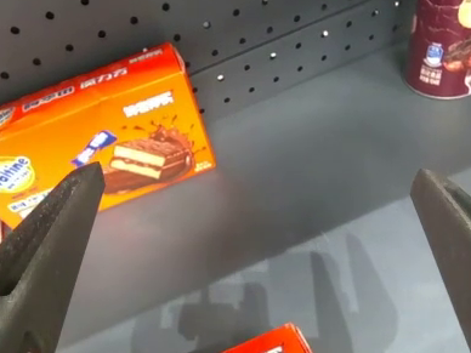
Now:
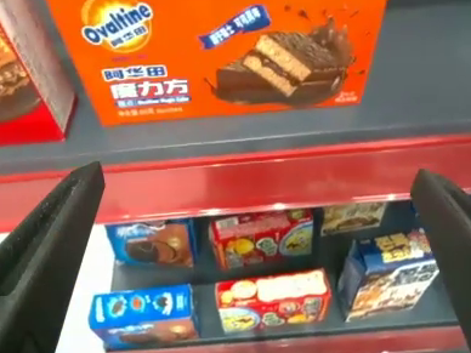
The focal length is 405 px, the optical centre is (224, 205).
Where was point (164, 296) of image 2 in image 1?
out of view
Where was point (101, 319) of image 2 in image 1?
out of view
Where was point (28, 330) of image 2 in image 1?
on the gripper
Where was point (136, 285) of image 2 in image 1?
out of view
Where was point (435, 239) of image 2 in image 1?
on the gripper
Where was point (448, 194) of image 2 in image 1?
on the gripper
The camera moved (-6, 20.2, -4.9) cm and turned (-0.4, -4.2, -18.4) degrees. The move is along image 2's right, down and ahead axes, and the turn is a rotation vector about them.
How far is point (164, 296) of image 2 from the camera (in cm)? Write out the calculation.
In image 1: out of view, so can't triangulate
Estimated depth ≈ 55.1 cm
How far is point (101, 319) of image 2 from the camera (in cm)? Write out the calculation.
In image 1: out of view, so can't triangulate
Estimated depth ≈ 54.1 cm
